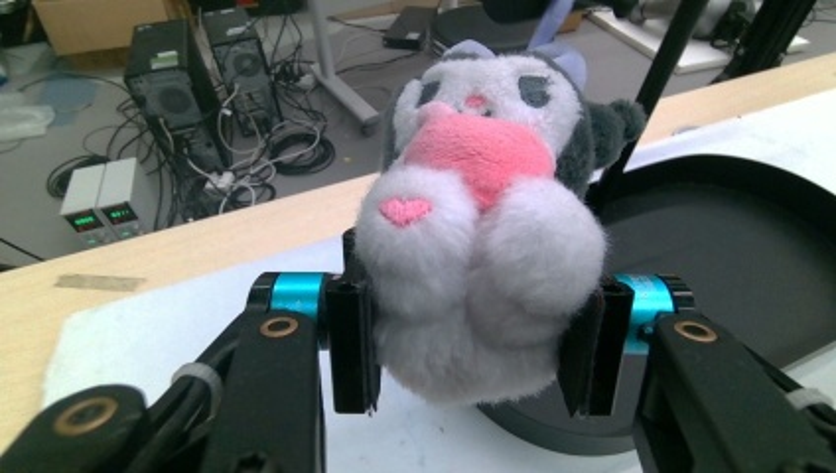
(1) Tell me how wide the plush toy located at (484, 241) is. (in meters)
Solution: 0.043 meters
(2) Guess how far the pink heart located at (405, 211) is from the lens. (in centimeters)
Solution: 7.4 centimeters
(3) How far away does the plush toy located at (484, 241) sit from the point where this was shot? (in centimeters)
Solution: 7.2 centimeters
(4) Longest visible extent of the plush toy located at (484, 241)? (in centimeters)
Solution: 7.6 centimeters
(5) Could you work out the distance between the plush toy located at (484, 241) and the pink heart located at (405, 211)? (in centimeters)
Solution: 1.4 centimeters
